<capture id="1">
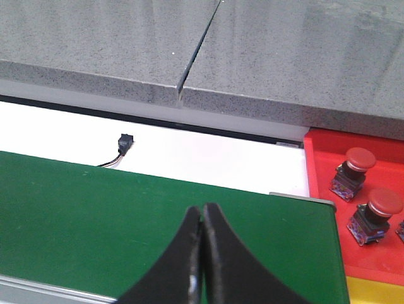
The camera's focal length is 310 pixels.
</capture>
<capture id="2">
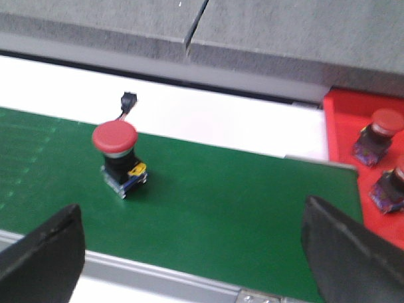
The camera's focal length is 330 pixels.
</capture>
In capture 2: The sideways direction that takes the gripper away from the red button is right.
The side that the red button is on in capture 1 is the right.
